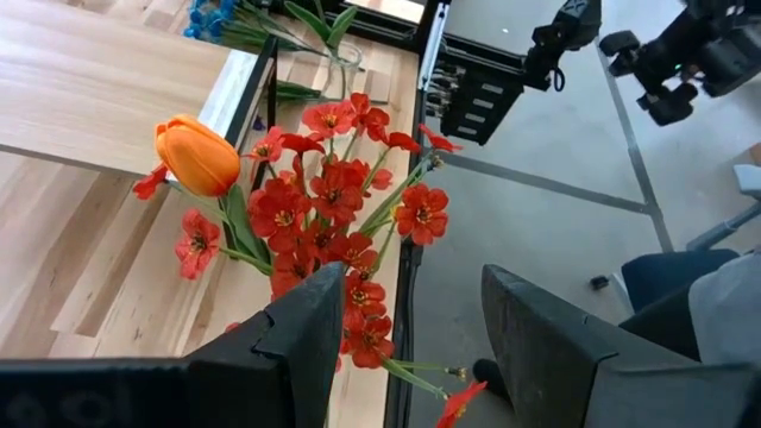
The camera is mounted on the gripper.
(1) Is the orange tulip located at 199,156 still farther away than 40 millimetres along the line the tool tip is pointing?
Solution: Yes.
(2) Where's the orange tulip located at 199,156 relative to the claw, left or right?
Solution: Left.
